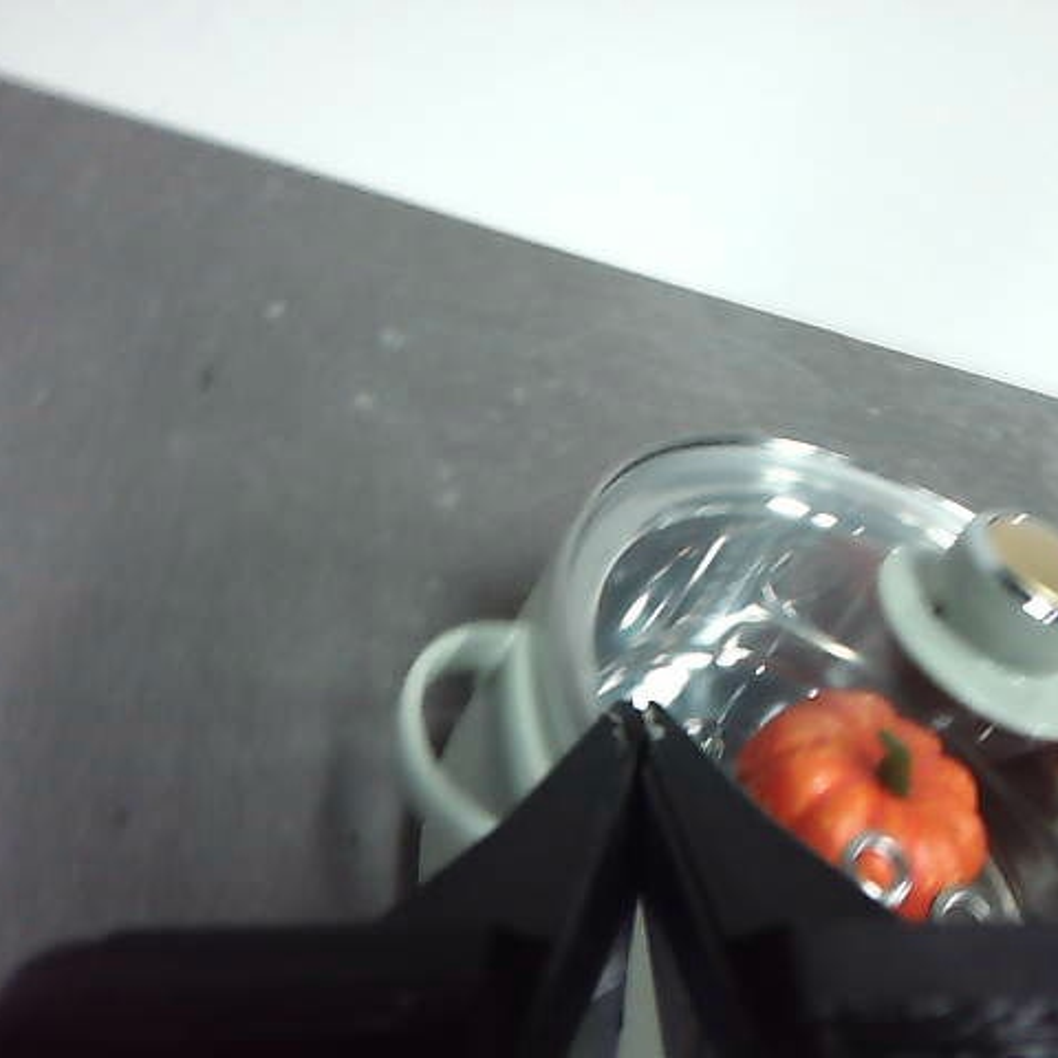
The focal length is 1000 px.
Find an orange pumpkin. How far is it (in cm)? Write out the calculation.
Location: (867, 792)
Endpoints: (776, 717), (981, 874)
Apparent span = sqrt((981 - 776)**2 + (874 - 717)**2) = 258 px
Physical span ~ 8.1 cm
Distance = focal length * physical span / apparent span = 1000 * 8.1 / 258 = 31.4 cm
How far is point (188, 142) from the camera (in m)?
0.664
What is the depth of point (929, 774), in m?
0.327
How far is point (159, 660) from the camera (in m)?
0.364
